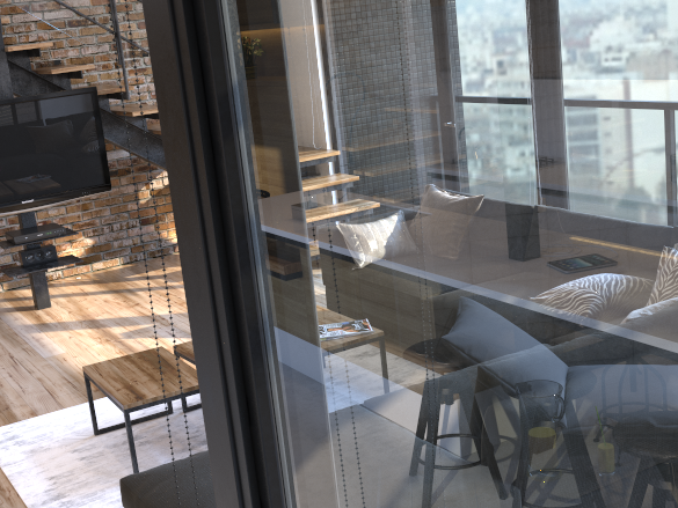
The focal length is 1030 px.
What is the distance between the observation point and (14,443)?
4.90 m

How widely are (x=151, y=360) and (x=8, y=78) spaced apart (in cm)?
307

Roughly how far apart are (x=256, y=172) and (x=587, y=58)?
604 millimetres

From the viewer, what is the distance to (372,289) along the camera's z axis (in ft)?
3.59

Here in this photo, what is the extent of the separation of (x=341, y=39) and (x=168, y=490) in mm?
2639

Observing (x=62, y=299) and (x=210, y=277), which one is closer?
(x=210, y=277)

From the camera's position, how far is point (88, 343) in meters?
6.40

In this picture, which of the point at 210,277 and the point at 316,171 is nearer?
the point at 316,171

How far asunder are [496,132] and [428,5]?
136mm

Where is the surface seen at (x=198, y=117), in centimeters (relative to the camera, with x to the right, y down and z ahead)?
(-18, -18, 132)

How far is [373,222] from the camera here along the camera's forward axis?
1063 mm

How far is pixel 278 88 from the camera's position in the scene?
1.18 metres

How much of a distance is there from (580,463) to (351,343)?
1.19 feet

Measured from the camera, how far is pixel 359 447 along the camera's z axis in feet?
3.93

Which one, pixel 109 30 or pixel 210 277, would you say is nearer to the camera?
pixel 210 277

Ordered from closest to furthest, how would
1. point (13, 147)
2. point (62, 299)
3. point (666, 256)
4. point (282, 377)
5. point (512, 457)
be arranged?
1. point (666, 256)
2. point (512, 457)
3. point (282, 377)
4. point (13, 147)
5. point (62, 299)

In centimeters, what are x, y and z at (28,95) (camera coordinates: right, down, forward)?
(-225, -115, 738)

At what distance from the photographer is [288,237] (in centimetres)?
125

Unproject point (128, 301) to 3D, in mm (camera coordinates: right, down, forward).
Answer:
(-1503, 338, 7280)

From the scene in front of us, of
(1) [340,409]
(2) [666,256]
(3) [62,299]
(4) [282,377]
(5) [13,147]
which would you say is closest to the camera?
(2) [666,256]

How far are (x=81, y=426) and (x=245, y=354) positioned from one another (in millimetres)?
3873

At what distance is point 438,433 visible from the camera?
104 centimetres

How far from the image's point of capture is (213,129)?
1.33 metres
